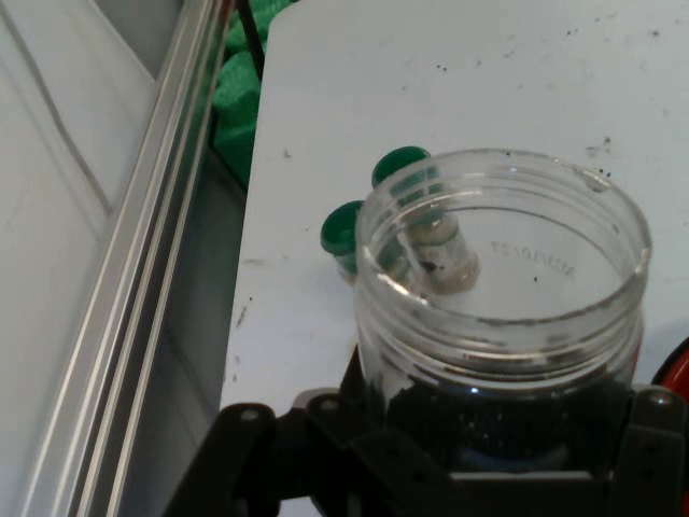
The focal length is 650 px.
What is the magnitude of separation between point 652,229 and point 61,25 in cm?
69.3

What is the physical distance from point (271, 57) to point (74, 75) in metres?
0.232

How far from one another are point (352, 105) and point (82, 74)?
0.366 meters

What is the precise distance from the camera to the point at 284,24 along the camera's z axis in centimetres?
80.0

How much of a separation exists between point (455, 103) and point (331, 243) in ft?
0.842

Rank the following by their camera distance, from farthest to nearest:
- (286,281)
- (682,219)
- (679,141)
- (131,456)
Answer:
1. (131,456)
2. (286,281)
3. (679,141)
4. (682,219)

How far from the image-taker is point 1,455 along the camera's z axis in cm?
52.5

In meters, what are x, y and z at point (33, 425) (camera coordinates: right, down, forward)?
(-0.264, 0.142, 0.559)

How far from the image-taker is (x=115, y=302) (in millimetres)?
605

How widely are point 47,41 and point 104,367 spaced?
41.1cm

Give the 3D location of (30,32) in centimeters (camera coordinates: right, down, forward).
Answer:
(-34.3, -24.9, 72.0)

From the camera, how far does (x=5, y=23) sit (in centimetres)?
68.9

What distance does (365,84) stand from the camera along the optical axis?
0.633 metres

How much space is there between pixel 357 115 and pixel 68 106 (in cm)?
35.3

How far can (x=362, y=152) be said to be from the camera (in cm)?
56.8

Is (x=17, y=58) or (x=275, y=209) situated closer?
(x=275, y=209)

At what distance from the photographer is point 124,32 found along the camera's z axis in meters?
0.894

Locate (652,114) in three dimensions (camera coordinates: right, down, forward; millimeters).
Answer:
(210, -99, 447)

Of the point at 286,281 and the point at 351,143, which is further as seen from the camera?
the point at 351,143

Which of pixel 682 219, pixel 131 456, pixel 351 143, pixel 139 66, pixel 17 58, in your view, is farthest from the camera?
pixel 139 66

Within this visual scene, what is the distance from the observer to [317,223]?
0.533 meters

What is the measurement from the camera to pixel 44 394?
580 millimetres
